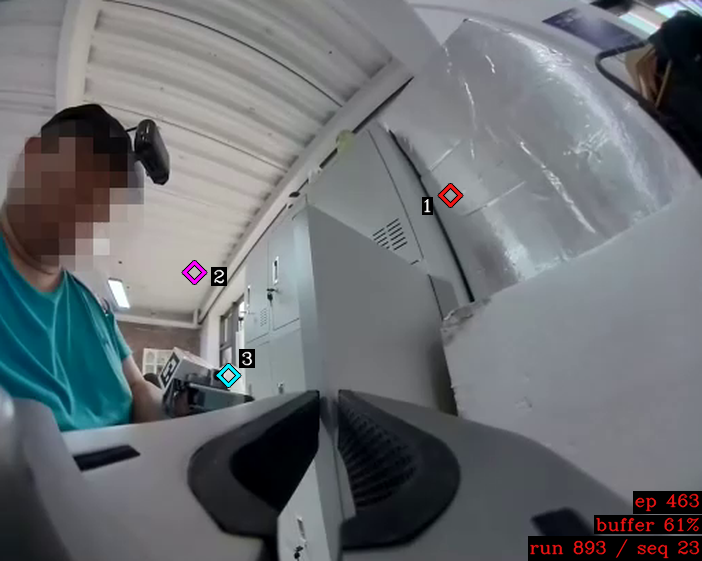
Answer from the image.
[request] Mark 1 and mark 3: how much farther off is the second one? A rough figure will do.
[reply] 1.2 m
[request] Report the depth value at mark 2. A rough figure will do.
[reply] 2.8 m
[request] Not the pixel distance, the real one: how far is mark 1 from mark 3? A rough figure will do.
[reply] 2.1 m
